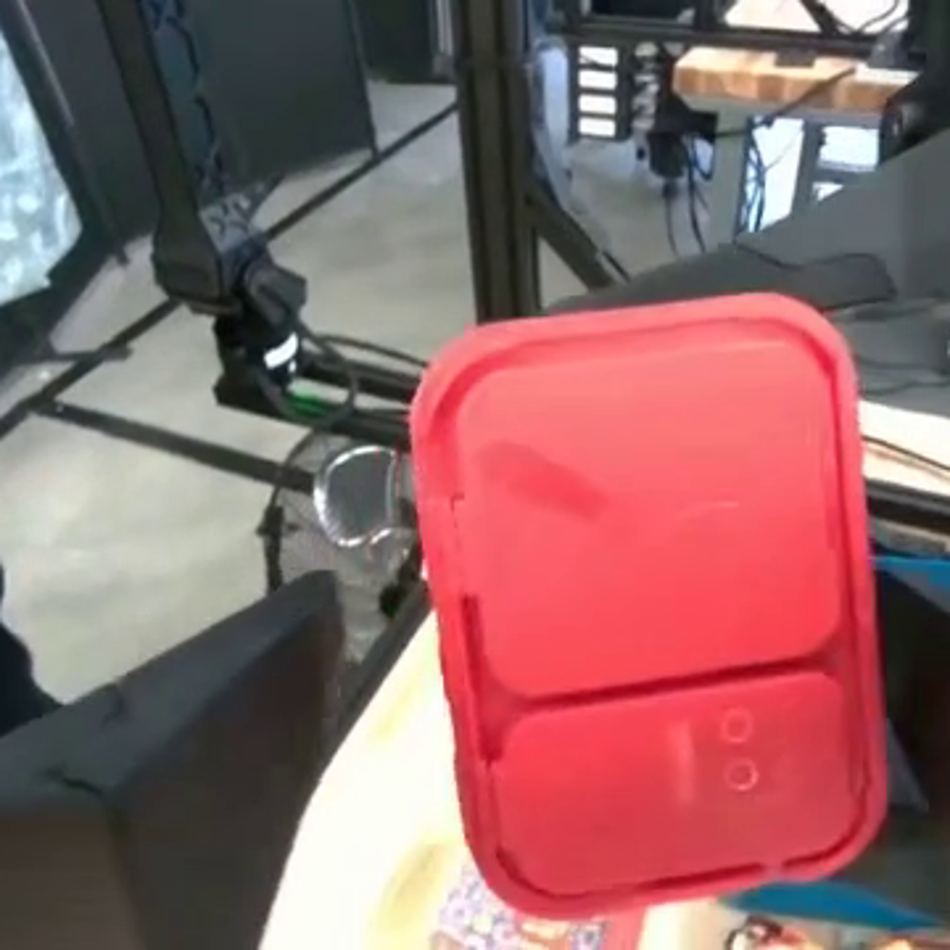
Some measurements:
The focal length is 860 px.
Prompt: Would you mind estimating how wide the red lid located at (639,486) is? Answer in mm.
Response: Approximately 45 millimetres.

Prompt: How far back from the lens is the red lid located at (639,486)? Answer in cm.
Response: Approximately 8.6 centimetres.

